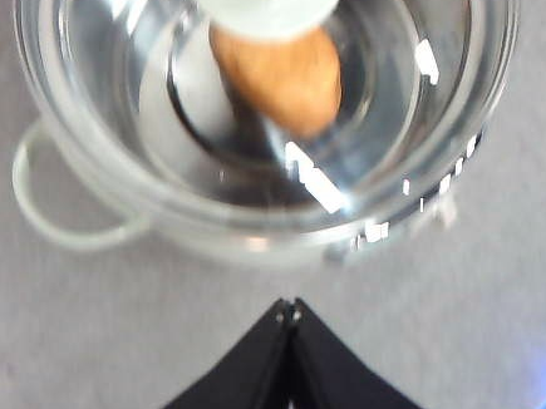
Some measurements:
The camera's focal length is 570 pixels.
Would you say the potato at (x=276, y=78) is behind the point at (x=156, y=54), depth-wise, from the camera's view?
no

I want to know how far the point at (x=419, y=70) is from the camera. (in cm)
36.1

I want to know how far the point at (x=230, y=264) is from the camera. (in cm)
40.3

camera to the point at (x=281, y=94) distance pls
(in cm)
31.4

Tell which is farther away: the point at (x=203, y=31) or the point at (x=84, y=78).
point at (x=203, y=31)

If you stretched a string from the potato at (x=276, y=78) straight to the point at (x=419, y=70), how long would it be (cm)?
11.0

Give the depth of the point at (x=296, y=231) relative to the camera. (in cm)
26.8

